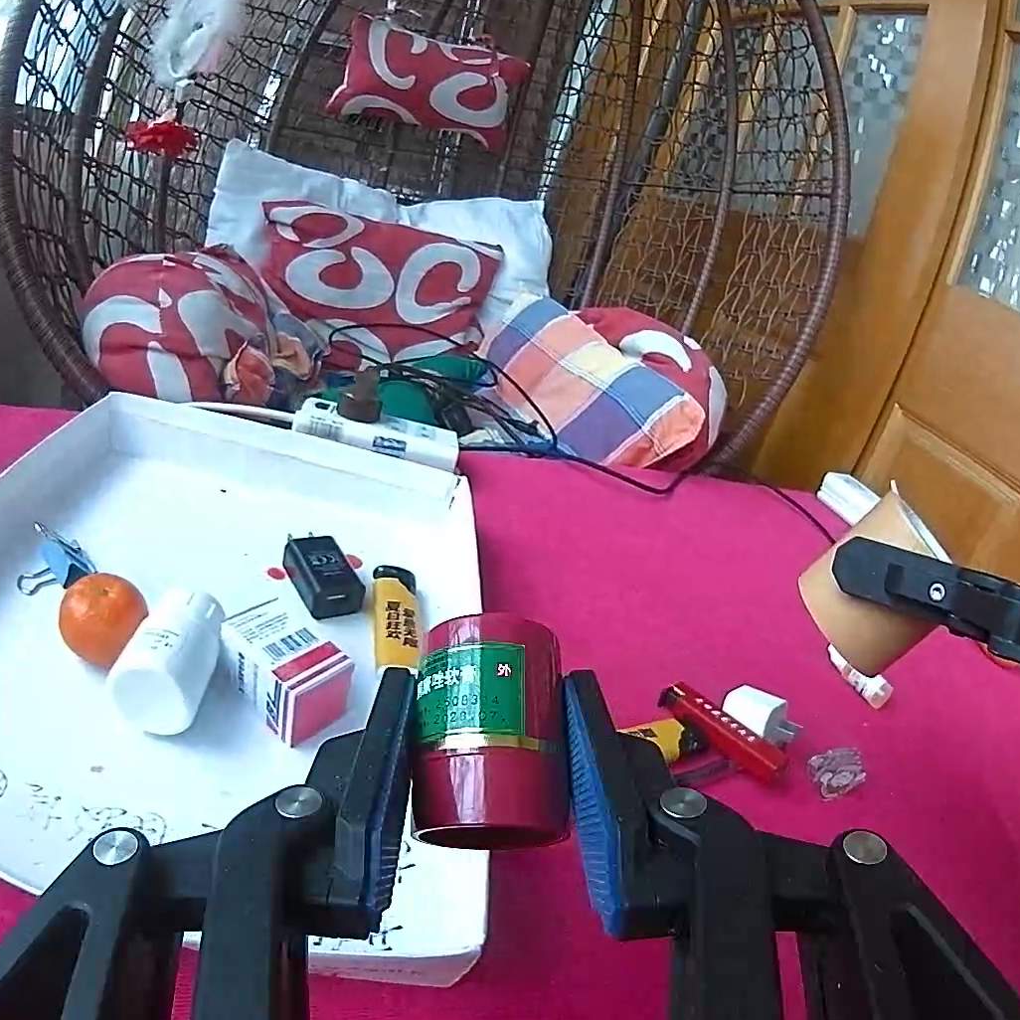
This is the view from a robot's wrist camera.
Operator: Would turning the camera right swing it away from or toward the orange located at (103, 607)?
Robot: Away from
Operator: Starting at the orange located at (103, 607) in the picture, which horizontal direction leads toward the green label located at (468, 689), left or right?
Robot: Right
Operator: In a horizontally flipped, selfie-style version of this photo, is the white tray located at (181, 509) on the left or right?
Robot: Right
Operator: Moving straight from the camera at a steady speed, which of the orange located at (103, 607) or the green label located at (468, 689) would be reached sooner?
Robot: The green label
